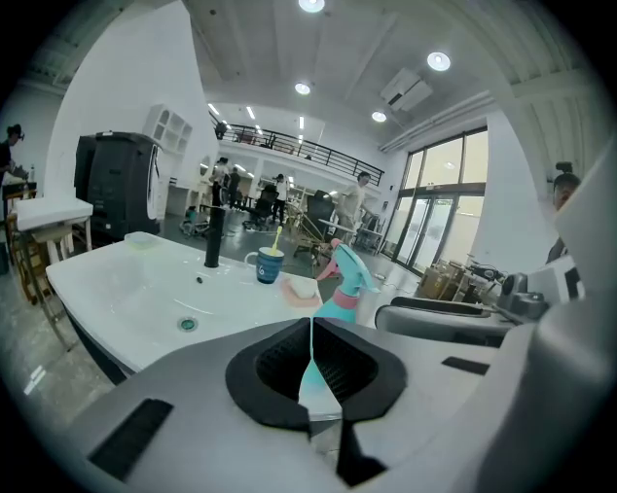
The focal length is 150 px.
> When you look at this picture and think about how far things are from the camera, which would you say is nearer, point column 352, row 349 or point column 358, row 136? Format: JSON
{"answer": "point column 352, row 349"}
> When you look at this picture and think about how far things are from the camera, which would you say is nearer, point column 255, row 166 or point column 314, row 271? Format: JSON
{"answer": "point column 314, row 271"}
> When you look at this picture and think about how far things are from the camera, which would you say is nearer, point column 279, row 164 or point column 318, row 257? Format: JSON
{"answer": "point column 318, row 257"}
